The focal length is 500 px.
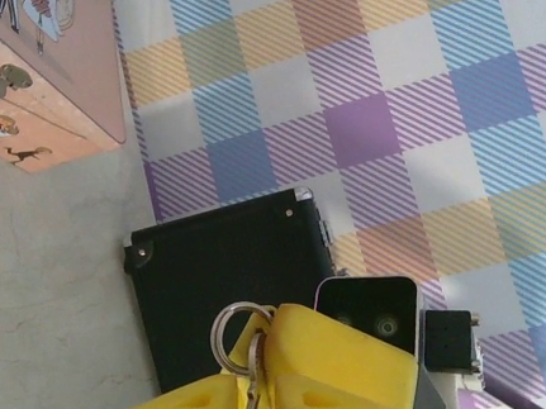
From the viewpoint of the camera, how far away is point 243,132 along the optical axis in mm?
723

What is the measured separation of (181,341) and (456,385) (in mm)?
364

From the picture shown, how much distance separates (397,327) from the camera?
189 millimetres

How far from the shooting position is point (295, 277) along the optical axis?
487mm

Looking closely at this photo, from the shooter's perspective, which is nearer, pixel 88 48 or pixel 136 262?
pixel 88 48

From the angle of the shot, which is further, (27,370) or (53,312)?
(53,312)

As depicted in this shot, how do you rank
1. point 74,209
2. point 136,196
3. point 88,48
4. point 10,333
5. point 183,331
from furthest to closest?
point 136,196
point 183,331
point 74,209
point 88,48
point 10,333

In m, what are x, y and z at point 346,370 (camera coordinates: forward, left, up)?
(0.102, -0.015, -0.034)

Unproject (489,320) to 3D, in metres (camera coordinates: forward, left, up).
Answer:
(0.649, -0.280, -0.151)

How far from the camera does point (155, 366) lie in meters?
0.515

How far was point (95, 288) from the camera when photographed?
0.461 metres

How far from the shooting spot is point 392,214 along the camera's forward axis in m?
0.680

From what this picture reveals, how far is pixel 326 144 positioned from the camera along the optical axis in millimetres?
703

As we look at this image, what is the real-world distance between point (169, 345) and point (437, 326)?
0.375 metres

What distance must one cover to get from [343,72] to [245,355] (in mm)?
650

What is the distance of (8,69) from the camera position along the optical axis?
0.935ft
